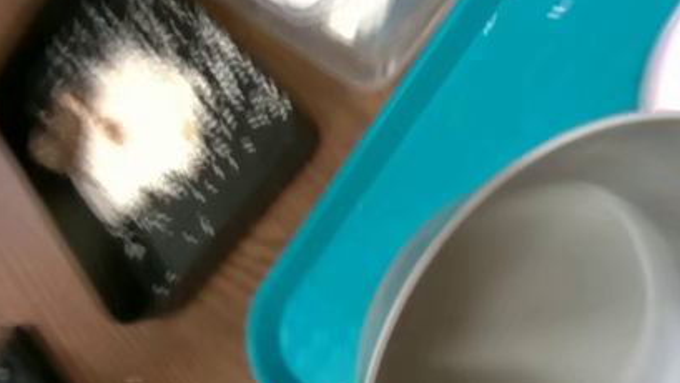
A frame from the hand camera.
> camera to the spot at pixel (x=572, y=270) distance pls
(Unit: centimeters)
12.3 centimeters
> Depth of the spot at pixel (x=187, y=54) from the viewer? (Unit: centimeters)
40.7 centimeters
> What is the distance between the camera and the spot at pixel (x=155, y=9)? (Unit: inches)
16.9 inches
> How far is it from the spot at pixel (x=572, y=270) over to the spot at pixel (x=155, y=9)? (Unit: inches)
15.6 inches
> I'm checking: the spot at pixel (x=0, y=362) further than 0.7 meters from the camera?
nope
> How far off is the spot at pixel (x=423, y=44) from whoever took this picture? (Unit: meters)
0.318 meters
